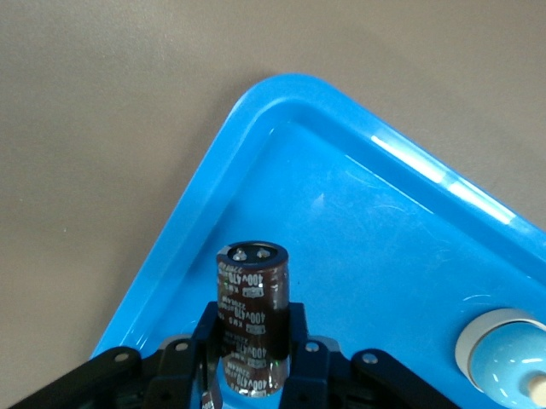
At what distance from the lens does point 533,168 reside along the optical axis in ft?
0.686

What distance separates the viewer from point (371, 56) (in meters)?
0.193

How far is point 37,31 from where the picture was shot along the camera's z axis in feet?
0.617

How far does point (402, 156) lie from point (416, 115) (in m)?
0.043

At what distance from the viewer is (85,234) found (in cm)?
21.7

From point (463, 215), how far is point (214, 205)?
0.488ft

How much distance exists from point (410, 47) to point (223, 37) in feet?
0.357

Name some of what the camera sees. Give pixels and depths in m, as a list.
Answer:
- capacitor (253,315): 0.133 m

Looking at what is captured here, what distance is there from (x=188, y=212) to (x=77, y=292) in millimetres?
116

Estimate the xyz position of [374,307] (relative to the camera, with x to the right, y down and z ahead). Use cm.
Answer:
(6.8, 6.9, 22.9)

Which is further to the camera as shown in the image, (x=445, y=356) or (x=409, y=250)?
(x=445, y=356)

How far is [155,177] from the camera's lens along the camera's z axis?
0.208m

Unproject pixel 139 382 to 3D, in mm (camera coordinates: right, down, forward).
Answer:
(-44, 56, 106)

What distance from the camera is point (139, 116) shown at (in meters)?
0.200

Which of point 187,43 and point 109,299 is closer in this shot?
point 187,43

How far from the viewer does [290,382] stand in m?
0.092

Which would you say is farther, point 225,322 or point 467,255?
point 467,255

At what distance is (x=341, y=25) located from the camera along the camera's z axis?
0.188 meters
